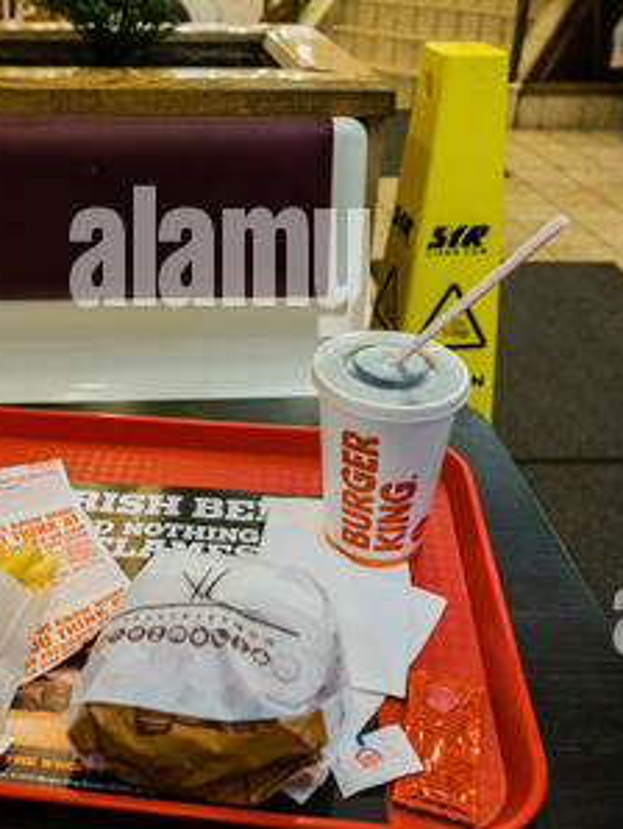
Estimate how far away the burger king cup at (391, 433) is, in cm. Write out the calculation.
Endpoints: (379, 330), (399, 564)
True span ≈ 22.2 cm
Span in the image = √((399 - 379)² + (564 - 330)²) = 235 px
Focal length ≈ 880 px
Depth = focal length × true span / span in the image = 880 × 22.2 / 235 = 83.1 cm
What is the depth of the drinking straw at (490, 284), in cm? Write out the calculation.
Endpoints: (394, 363), (567, 216)
True span ≈ 21.4 cm
Span in the image = √((567 - 394)² + (363 - 216)²) = 227 px
Depth = focal length × true span / span in the image = 880 × 21.4 / 227 = 83.0 cm
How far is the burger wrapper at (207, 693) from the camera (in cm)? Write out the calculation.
Endpoints: (73, 688), (349, 688)
True span ≈ 18.6 cm
Span in the image = 349 - 73 = 276 px
Depth = focal length × true span / span in the image = 880 × 18.6 / 276 = 59.3 cm
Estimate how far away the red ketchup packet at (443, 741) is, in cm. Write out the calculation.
Endpoints: (453, 683), (433, 816)
True span ≈ 10.0 cm
Span in the image = √((453 - 433)² + (816 - 683)²) = 134 px
Depth = focal length × true span / span in the image = 880 × 10.0 / 134 = 65.7 cm
